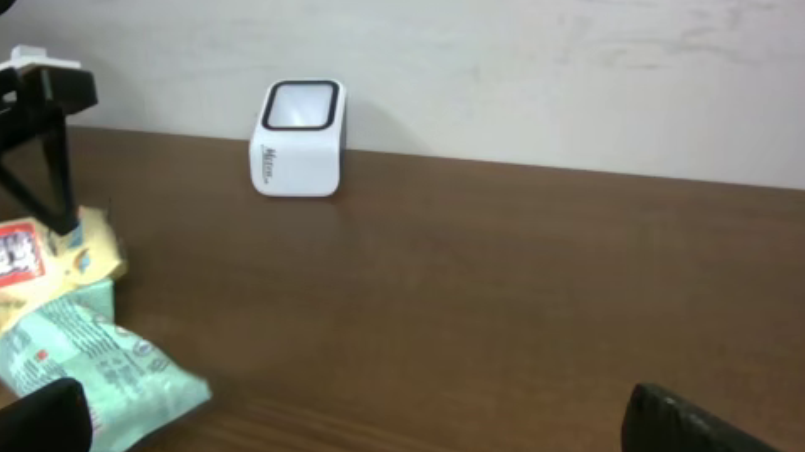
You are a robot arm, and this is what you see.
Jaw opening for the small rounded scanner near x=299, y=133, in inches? About 3.6 in.
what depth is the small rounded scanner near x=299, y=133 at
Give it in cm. About 53.6 cm.
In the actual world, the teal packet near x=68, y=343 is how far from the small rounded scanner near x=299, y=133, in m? Best guess: 0.296 m.
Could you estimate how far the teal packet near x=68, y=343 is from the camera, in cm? That's 30.5 cm.
